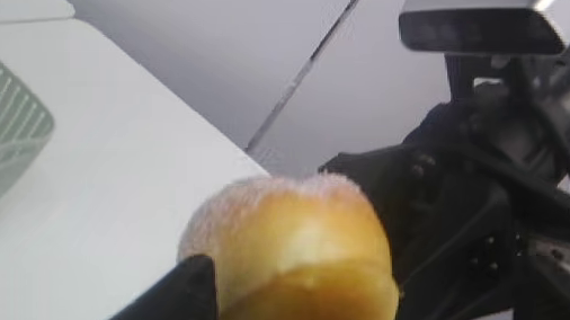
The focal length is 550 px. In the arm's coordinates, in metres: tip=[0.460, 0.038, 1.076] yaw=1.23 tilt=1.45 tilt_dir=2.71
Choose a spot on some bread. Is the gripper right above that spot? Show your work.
Bread: pixel (294, 302)
Going straight down, the gripper lands at: (367, 292)
Offset right in the picture ≈ -0.015 m
Offset up in the picture ≈ -0.009 m
Picture right, in the arm's axes = (cos(yaw), sin(yaw)) = (cos(1.23), sin(1.23)) = (0.334, 0.942)
Picture up, in the arm's axes = (-sin(yaw), cos(yaw)) = (-0.942, 0.334)
Move = offset right × picture right + offset up × picture up = -0.015 × (0.334, 0.942) + (-0.009) × (-0.942, 0.334) = (0.003, -0.017) m
Target = tip + move = (0.460, 0.038) + (0.003, -0.017) = (0.463, 0.021) m
Length of the move = √(0.003² + (-0.017)²) = 0.017 m
Lined up (within 0.02 m)? 0.017 < 0.02, so yes
